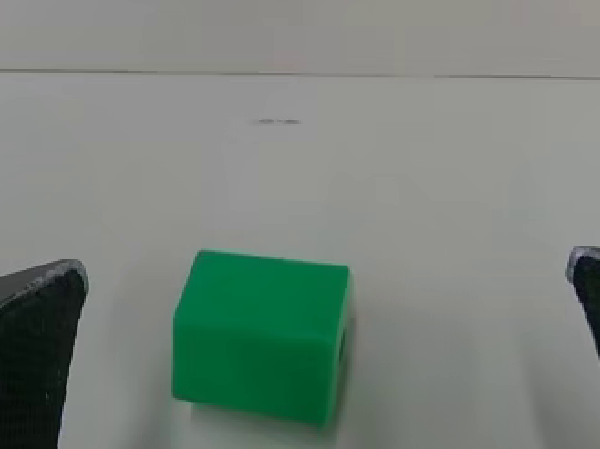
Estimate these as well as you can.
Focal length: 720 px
depth of the block at (261, 322)
Options: 22.0 centimeters | 11.5 centimeters
11.5 centimeters
Does a 4.4 centimeters opening suffice to grasp the block at (261, 322) across its width?
Options: No | Yes
Yes
